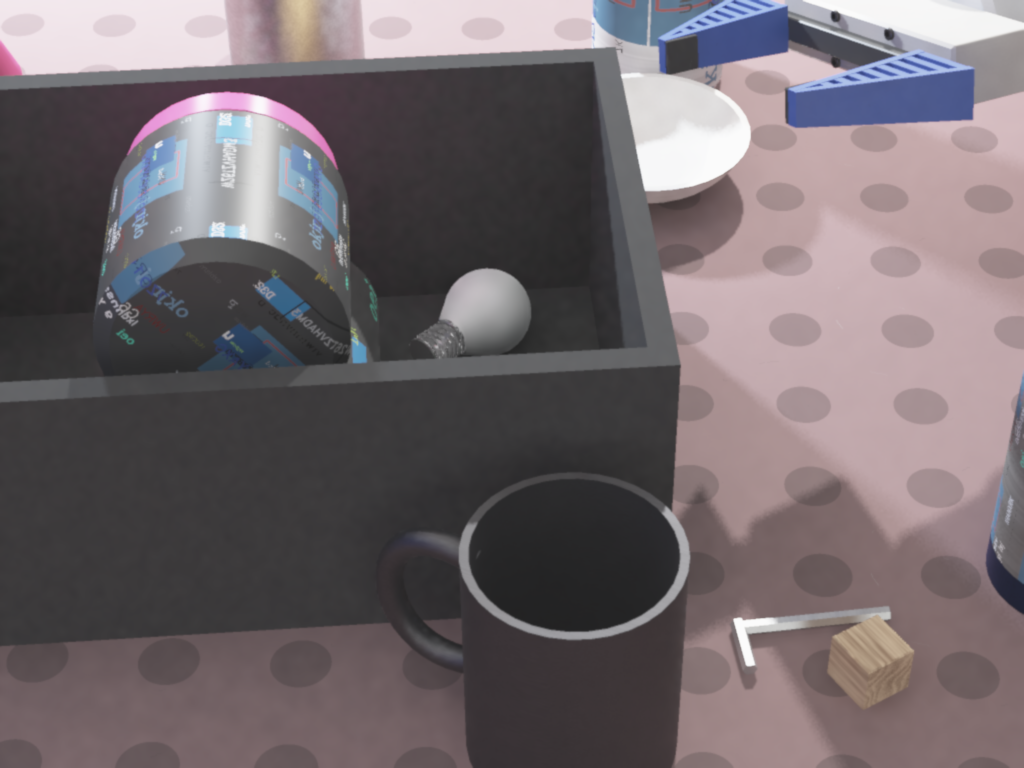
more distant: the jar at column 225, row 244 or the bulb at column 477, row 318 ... the bulb
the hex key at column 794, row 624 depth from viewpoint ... 30.1 inches
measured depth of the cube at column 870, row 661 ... 28.7 inches
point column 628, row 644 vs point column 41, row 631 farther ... point column 41, row 631
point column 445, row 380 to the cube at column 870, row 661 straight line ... 7.2 inches
